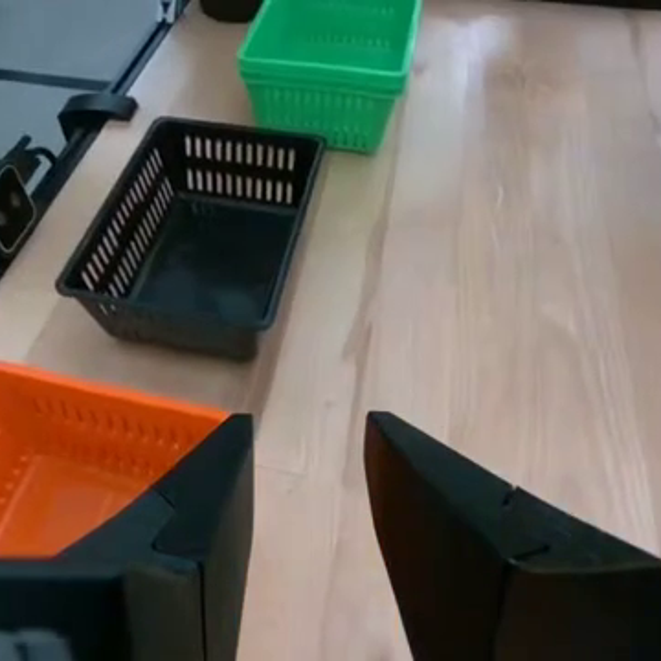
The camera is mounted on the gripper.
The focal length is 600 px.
**Question:** Okay so which is closer to the fingers, the orange basket at x=54, y=447 or the black basket at x=177, y=268? Tell me briefly.
**Answer:** The nearer one: the orange basket.

